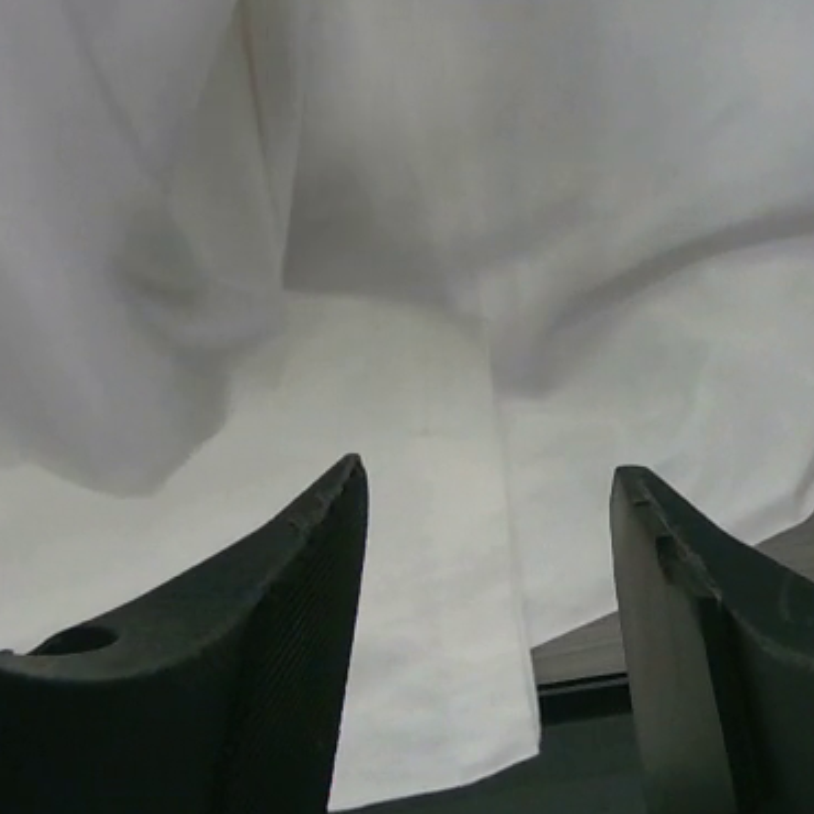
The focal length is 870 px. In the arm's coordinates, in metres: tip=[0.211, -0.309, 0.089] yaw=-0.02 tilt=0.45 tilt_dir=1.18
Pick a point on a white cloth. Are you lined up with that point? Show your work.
White cloth: at (755, 174)
Spot straight below the gripper: (444, 317)
Offset right in the image ≈ 0.077 m
Offset up in the image ≈ 0.034 m
Image right, in the arm's axes = (cos(yaw), sin(yaw)) = (cos(-0.02), sin(-0.02)) = (1.000, -0.020)
Image up, in the arm's axes = (-sin(yaw), cos(yaw)) = (0.020, 1.000)
Move = offset right × image right + offset up × image up = 0.077 × (1.000, -0.020) + 0.034 × (0.020, 1.000) = (0.078, 0.032) m
New position = tip + move = (0.211, -0.309) + (0.078, 0.032) = (0.289, -0.277) m
Length of the move = √(0.078² + 0.032²) = 0.084 m
Lined up (within 0.02 m)? 0.084 ≥ 0.02, so no
